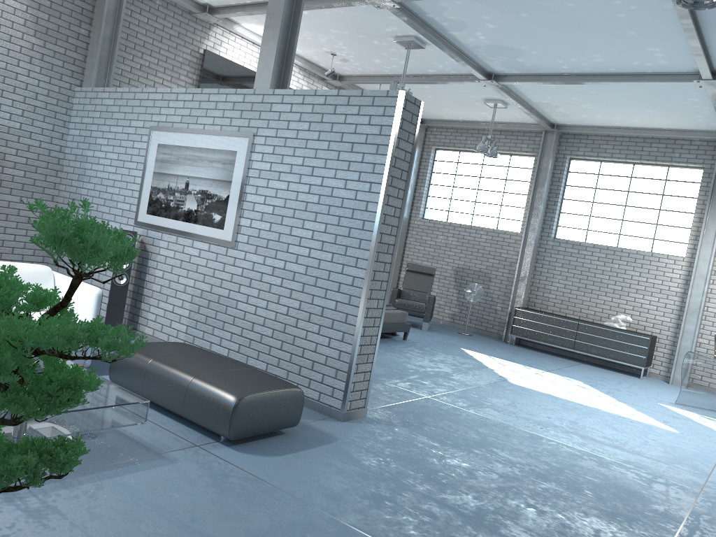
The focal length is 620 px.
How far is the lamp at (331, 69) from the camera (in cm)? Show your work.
Opposite edges: (335, 53), (329, 78)
Actual span: about 38.7 cm
Apparent span = sqrt((335 - 329)^2 + (78 - 53)^2) = 26 px
Distance from the camera = focal length * actual span / apparent span = 620 * 38.7 / 26 = 922.8 cm
